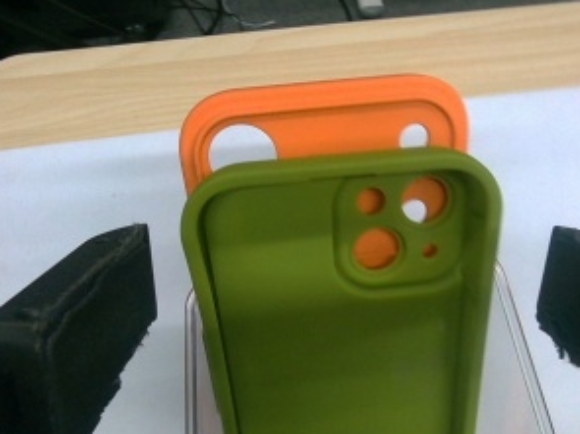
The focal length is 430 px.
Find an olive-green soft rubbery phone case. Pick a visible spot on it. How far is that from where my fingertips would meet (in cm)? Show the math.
Where the fingertips would meet: pixel (347, 240), depth ≈ 11.2 cm
Olive-green soft rubbery phone case: pixel (341, 277), depth ≈ 11.4 cm
Forward = object depth - fingertip depth = 11.4 - 11.2 = 0.2 cm
Right of the fingertips ≈ -0.1 cm
Down from the fingertips ≈ 1.0 cm
Total distance = √(forward² + right² + down²) = √(0.2² + (-0.1)² + 1.0²) = 1.0 cm
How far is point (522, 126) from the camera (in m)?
0.25
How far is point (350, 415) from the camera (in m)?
0.13
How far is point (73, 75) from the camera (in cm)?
29.6
